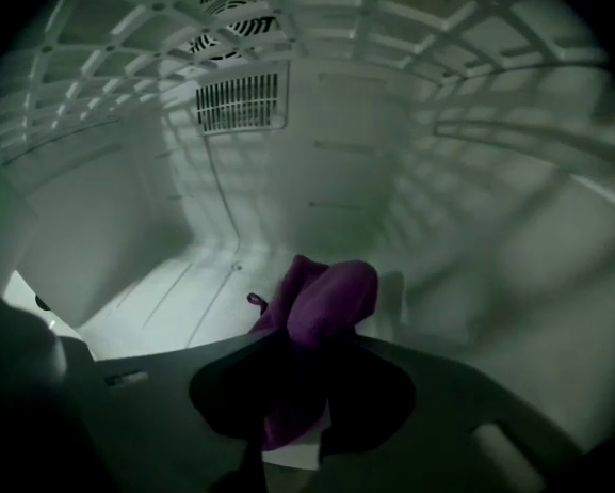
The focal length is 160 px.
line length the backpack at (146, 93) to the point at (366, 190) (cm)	Backpack not visible.
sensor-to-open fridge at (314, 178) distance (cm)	15.2
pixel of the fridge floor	(171, 306)
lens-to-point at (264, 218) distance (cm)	18.9
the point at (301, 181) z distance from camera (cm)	15.6
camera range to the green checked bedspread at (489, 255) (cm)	Not in this picture.
